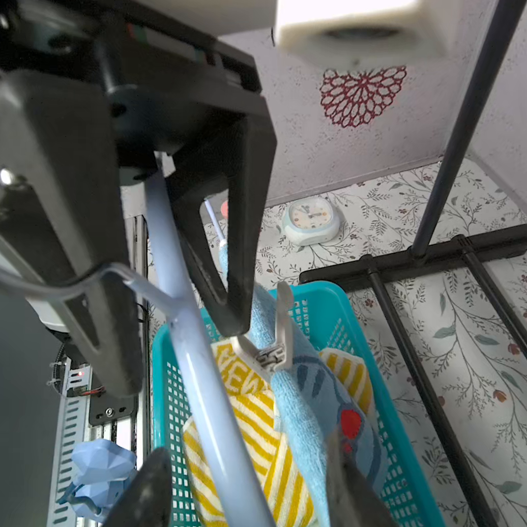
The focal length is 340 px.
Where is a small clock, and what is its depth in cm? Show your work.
Pixel: (312, 222)
Endpoints: (281, 226), (341, 215)
Span in the image = sqrt((341 - 281)^2 + (226 - 215)^2) = 61 px
True span ≈ 11.7 cm
Distance = focal length * true span / span in the image = 340 * 11.7 / 61 = 65.2 cm
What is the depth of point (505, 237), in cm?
55.5
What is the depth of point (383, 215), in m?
0.67
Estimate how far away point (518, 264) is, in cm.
56.6
